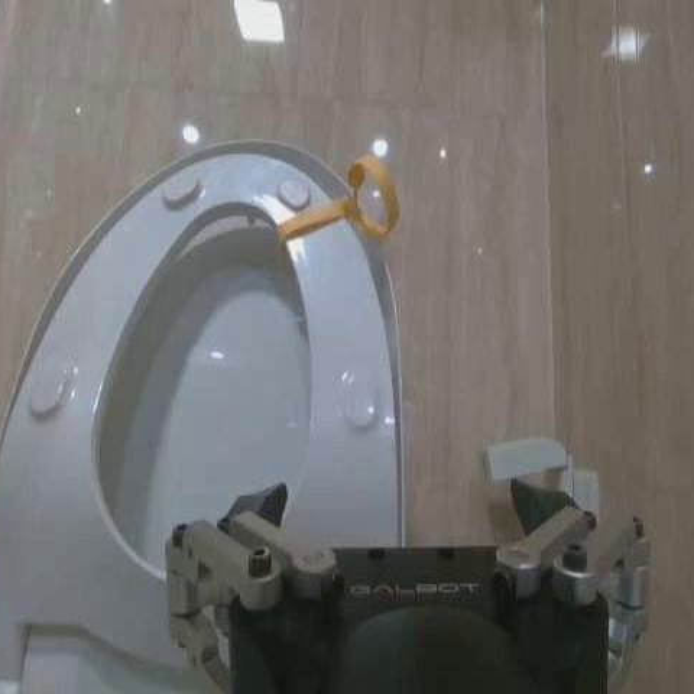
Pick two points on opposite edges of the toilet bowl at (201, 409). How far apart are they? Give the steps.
Actual span ≈ 36.1 cm
Edges: (8, 416), (398, 403)
Span in the image = √((398 − 8)² + (416 − 403)²) = 390 px
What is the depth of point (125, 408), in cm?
48.0
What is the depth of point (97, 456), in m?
0.438
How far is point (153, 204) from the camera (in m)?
0.531
